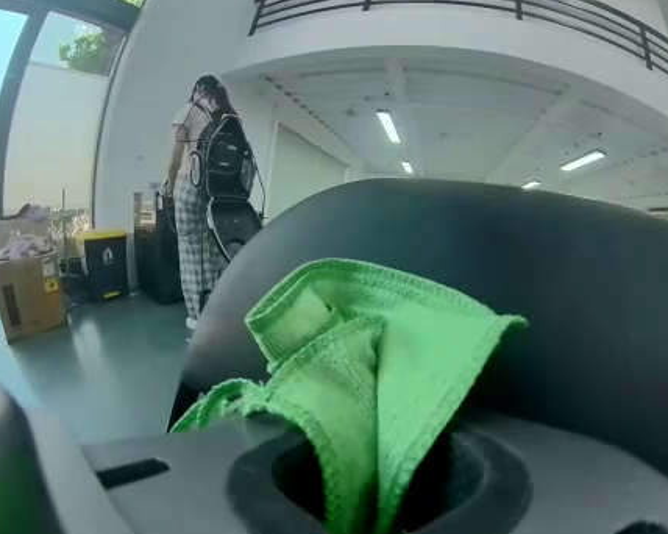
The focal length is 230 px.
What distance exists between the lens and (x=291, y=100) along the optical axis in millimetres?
3353

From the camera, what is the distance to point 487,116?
247.7 cm

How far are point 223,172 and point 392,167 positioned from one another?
554.5 centimetres

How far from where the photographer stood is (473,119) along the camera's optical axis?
270.2 centimetres

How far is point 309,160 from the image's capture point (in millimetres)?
4616

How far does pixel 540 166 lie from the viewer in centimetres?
325.8

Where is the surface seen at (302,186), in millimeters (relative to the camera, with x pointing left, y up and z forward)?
(659, 1586, 4613)

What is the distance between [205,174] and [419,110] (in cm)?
313.0

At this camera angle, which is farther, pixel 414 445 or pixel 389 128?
pixel 389 128

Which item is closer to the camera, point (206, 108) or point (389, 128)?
point (206, 108)

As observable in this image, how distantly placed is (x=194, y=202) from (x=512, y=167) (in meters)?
5.438

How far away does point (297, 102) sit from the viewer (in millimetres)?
3427

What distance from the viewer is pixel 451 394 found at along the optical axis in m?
0.056

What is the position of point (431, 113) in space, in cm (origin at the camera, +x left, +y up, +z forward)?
(-133.3, 229.3, 290.7)

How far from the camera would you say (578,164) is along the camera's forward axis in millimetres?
2139

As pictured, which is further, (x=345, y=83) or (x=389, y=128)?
(x=389, y=128)

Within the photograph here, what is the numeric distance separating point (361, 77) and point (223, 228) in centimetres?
259.1
